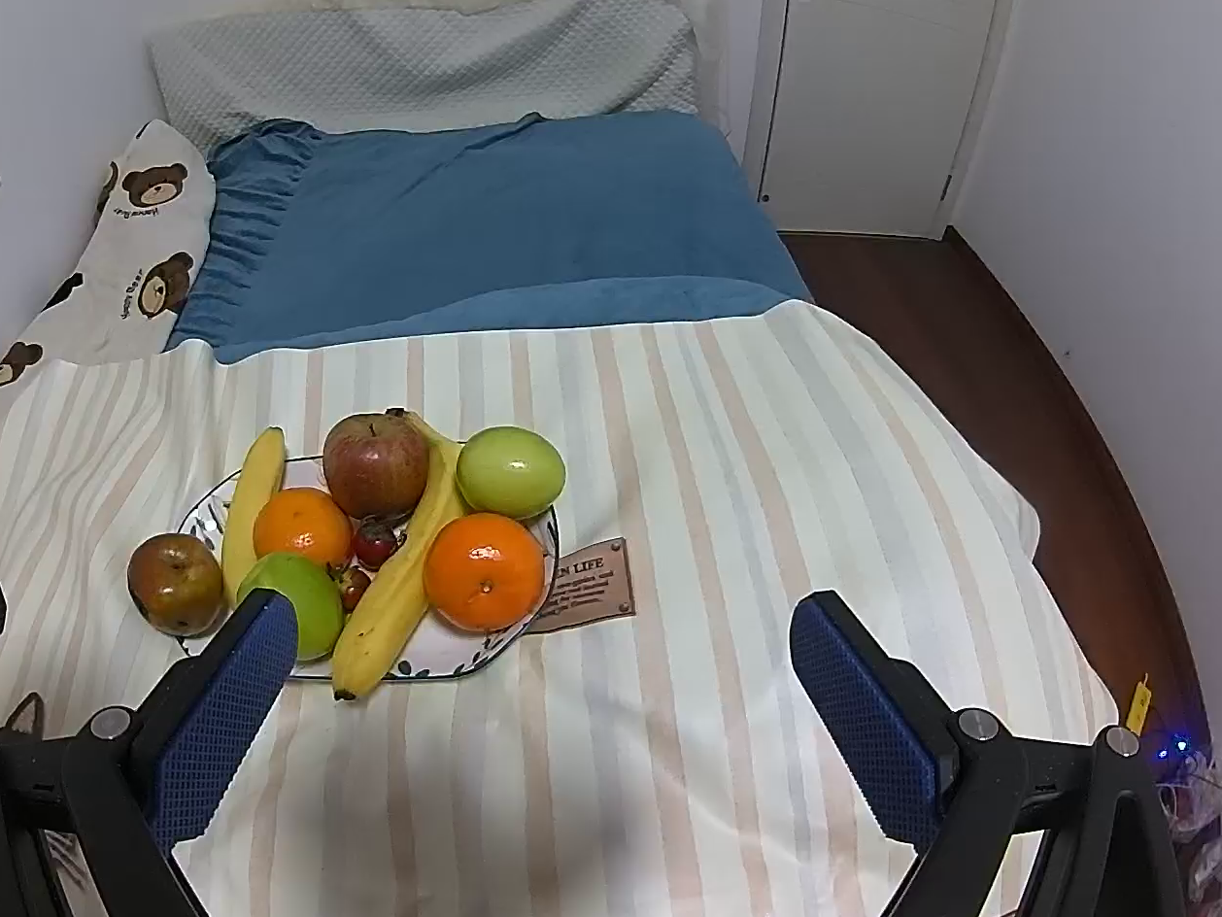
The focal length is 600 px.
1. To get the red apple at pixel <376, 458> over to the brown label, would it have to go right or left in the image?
Right.
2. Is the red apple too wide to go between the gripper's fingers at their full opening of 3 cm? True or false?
True.
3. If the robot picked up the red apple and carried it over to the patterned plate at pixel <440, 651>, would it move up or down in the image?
Down.
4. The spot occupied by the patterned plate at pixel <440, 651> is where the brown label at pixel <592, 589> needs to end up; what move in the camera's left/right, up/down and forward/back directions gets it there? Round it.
Left 8 cm, down 3 cm, back 1 cm.
